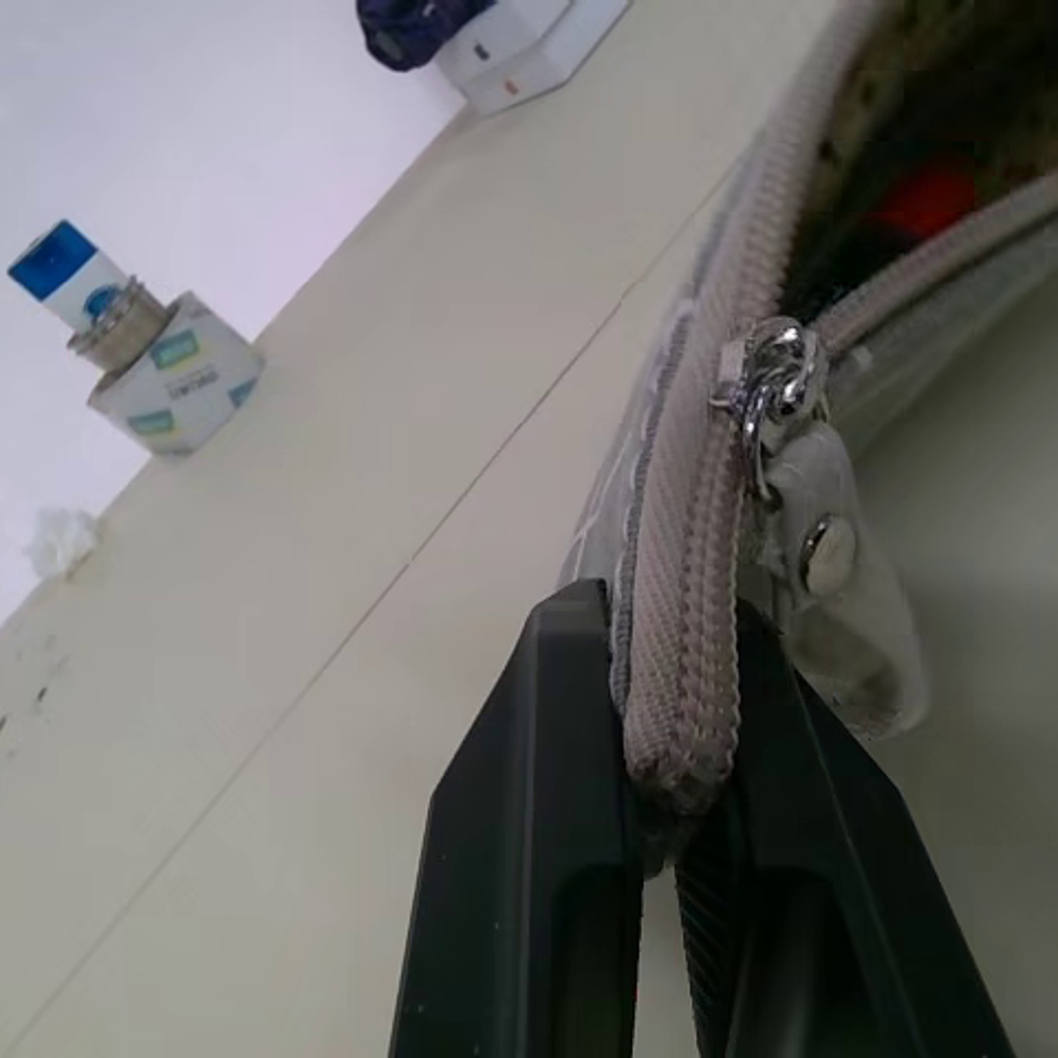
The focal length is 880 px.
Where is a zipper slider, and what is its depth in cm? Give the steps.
Location: (768, 391)
Edge pixels: (769, 320), (769, 508)
Size in the image = 508 - 320 = 188 px
Physical size ~ 1.6 cm
Distance from the camera = focal length * physical size / size in the image = 880 * 1.6 / 188 = 7.5 cm
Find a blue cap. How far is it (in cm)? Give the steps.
Location: (54, 258)
Edge pixels: (25, 287), (80, 232)
Size in the image = sqrt((80 - 25)**2 + (287 - 232)**2) = 78 px
Physical size ~ 4.2 cm
Distance from the camera = focal length * physical size / size in the image = 880 * 4.2 / 78 = 47.4 cm
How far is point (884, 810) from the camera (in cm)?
6.2
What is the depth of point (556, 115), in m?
0.501
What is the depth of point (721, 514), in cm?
7.0
